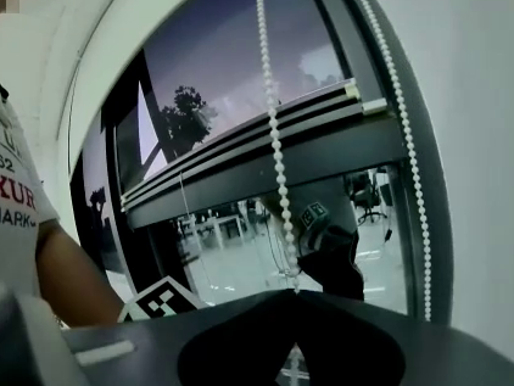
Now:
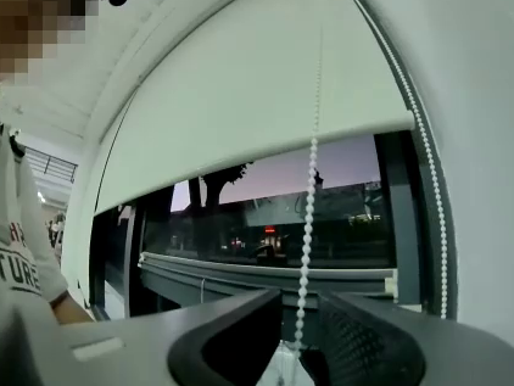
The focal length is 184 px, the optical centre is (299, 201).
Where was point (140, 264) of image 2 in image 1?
[123, 208]
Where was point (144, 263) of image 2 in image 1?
[126, 203]
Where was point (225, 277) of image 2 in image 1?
[200, 156]
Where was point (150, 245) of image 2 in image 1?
[128, 184]
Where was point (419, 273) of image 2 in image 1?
[374, 72]
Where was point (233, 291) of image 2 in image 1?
[209, 165]
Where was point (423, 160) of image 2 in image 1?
out of view
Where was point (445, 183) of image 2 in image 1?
out of view
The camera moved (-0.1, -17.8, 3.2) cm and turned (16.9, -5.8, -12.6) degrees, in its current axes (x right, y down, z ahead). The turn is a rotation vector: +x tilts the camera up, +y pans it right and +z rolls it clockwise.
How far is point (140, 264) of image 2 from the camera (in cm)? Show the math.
In image 1: (123, 208)
Lens distortion: too large to triangulate
Estimated depth ≈ 52.1 cm
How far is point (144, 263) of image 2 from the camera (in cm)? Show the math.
In image 1: (126, 203)
Lens distortion: too large to triangulate
Estimated depth ≈ 51.2 cm
